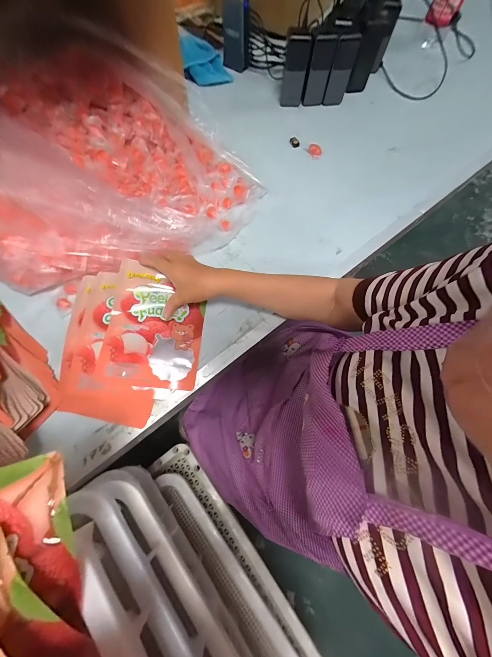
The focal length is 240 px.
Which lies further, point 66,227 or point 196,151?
point 196,151

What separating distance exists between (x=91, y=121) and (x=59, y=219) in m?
0.265

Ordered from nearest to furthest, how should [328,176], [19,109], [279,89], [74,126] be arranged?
[19,109]
[74,126]
[279,89]
[328,176]

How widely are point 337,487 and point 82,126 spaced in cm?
72.4

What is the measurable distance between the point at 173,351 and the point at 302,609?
1.018 m

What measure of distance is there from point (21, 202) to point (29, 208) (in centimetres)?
1.3

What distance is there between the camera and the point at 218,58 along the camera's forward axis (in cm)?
70.6

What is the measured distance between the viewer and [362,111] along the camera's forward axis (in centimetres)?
77.5

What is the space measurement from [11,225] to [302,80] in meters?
0.758

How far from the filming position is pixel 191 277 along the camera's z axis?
0.395 metres

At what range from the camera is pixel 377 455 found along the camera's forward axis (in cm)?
20.6

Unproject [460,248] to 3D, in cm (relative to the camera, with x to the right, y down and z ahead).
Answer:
(123.9, -46.1, 137.4)

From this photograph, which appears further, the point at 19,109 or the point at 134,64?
the point at 134,64

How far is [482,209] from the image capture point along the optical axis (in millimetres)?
1439

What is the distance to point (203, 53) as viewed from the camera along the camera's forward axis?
694 mm

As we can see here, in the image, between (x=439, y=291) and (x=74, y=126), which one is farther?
(x=74, y=126)

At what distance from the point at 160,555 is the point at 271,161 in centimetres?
111.8

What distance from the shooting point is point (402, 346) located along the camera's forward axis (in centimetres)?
23.5

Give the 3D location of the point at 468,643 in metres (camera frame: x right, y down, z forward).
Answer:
(0.127, 0.180, 0.136)

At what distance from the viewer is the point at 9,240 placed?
0.373m

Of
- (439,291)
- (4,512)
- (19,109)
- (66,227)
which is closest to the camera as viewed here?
(4,512)

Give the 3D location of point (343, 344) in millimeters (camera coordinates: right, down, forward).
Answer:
(115, 18, 281)

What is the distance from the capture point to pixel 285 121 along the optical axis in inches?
29.22
